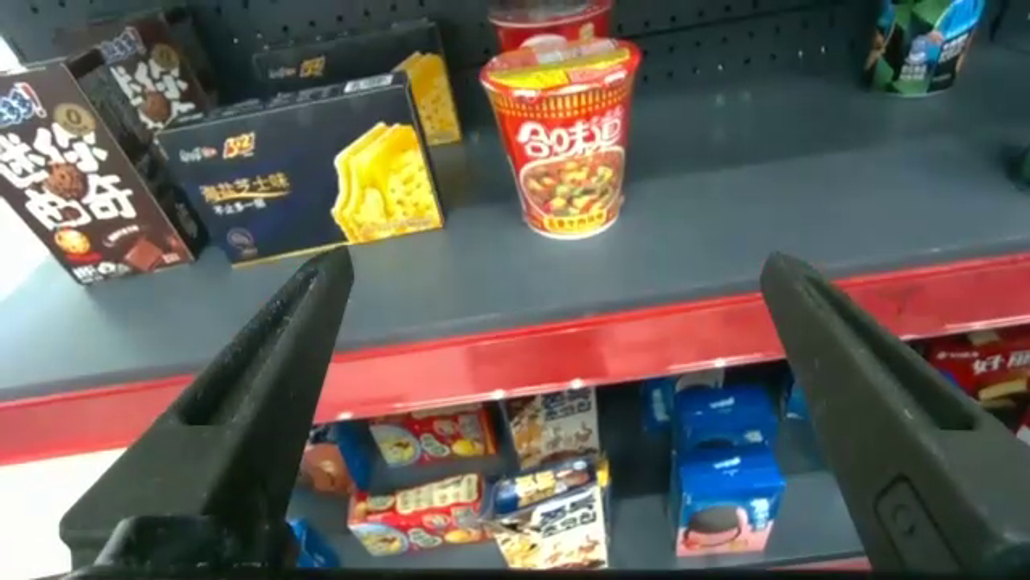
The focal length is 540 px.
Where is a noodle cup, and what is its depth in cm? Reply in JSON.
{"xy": [559, 87], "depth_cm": 27.6}
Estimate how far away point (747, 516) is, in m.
0.521
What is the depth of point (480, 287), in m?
0.325
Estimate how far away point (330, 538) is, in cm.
62.1
